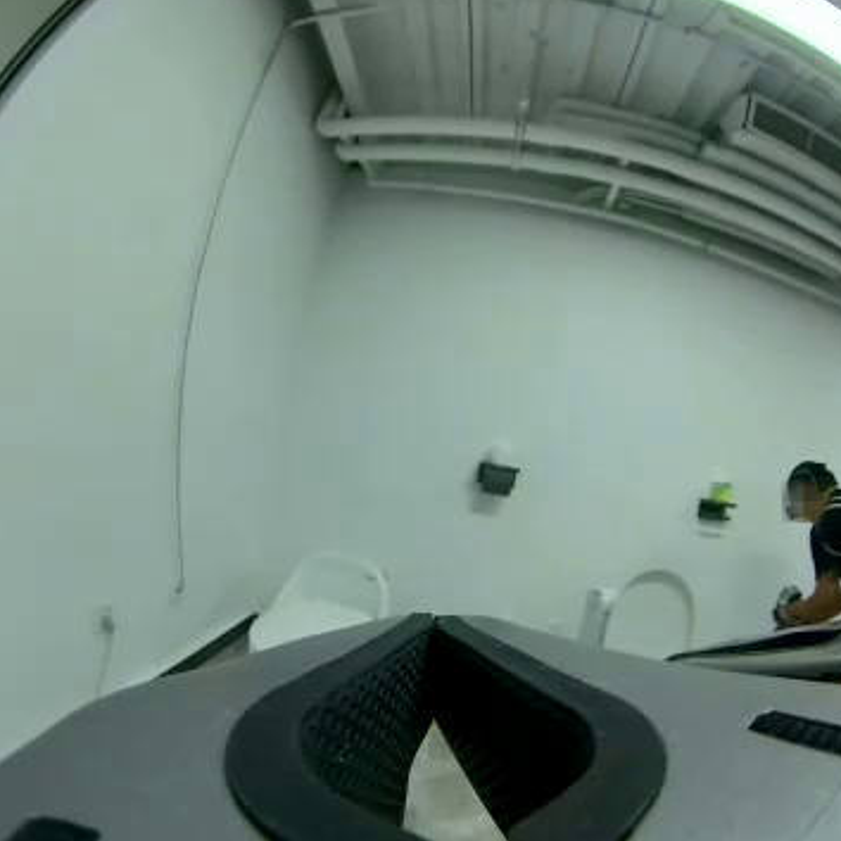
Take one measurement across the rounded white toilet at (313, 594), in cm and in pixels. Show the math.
Actual size ≈ 44.6 cm
Endpoints: (268, 606), (386, 575)
Size in pixels = √((386 - 268)² + (606 - 575)²) = 122 px
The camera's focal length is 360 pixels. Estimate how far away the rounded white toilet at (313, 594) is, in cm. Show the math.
Depth = focal length · actual size / size in pixels = 360 · 44.6 / 122 = 131.6 cm
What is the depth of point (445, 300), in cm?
167.2
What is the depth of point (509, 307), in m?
1.637
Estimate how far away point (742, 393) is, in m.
1.485
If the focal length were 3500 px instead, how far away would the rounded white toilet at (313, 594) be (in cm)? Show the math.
Depth = focal length · actual size / size in pixels = 3500 · 44.6 / 122 = 1279.5 cm
